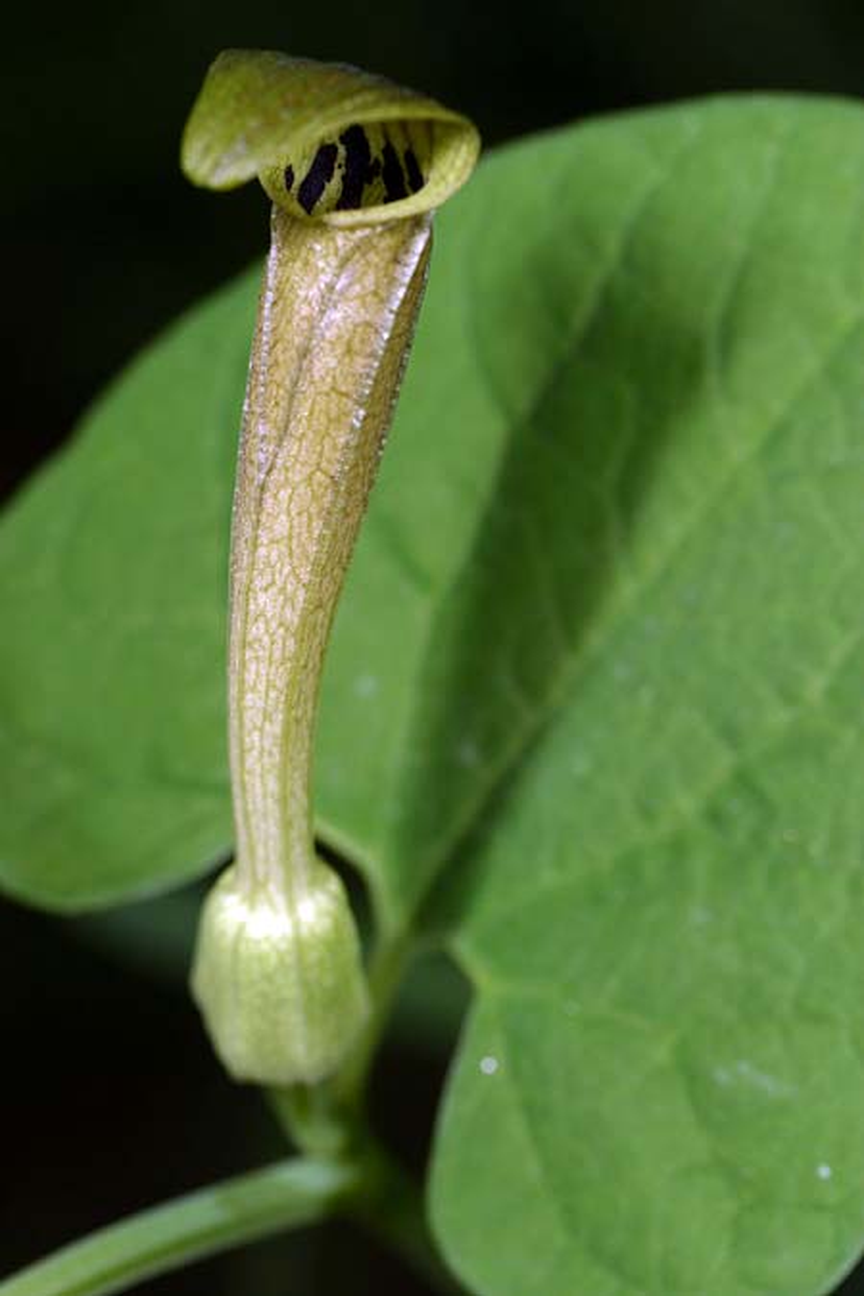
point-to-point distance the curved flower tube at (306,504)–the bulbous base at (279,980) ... 26 mm
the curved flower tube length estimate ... 42 mm
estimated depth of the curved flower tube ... 125 mm
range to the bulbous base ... 139 mm
